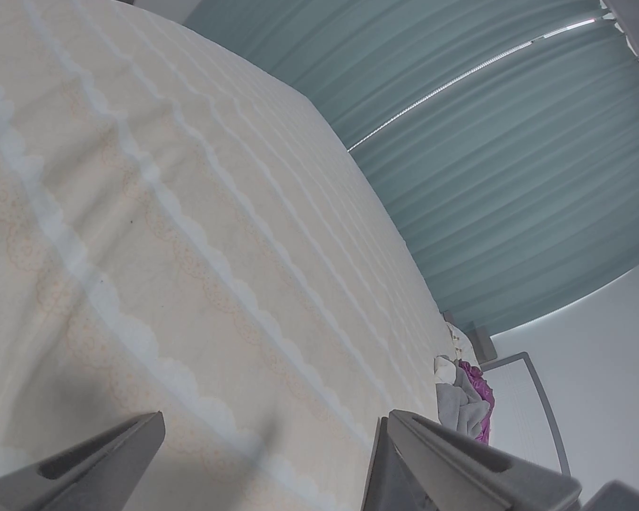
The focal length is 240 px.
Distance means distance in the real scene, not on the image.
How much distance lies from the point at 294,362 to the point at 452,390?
541 mm

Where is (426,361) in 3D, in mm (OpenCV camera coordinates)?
(270, 246, 551)

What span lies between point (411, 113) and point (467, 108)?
0.335 metres

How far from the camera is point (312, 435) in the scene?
149 millimetres

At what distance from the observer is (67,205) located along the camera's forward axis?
0.279 ft

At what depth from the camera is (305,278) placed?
0.806ft

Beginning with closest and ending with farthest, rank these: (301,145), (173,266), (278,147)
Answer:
1. (173,266)
2. (278,147)
3. (301,145)

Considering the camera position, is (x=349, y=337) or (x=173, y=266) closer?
(x=173, y=266)

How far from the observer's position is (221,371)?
119 mm

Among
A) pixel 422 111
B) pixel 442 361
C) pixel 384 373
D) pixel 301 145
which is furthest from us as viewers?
pixel 422 111

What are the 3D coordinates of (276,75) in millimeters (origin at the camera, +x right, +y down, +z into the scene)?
(-229, -1186, 1430)

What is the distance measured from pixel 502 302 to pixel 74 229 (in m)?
2.137

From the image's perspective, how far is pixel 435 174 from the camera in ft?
4.757

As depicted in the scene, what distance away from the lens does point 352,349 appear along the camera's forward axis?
25.6 cm

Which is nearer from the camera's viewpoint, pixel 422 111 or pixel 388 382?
pixel 388 382

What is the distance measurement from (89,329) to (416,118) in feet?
5.519

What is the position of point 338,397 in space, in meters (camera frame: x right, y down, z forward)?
(0.020, 0.124, 0.196)

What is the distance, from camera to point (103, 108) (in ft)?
0.415

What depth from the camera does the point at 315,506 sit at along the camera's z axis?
0.114 metres

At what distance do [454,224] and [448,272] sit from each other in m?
0.334

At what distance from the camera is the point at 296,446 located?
13.2 cm

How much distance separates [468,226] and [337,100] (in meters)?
1.110
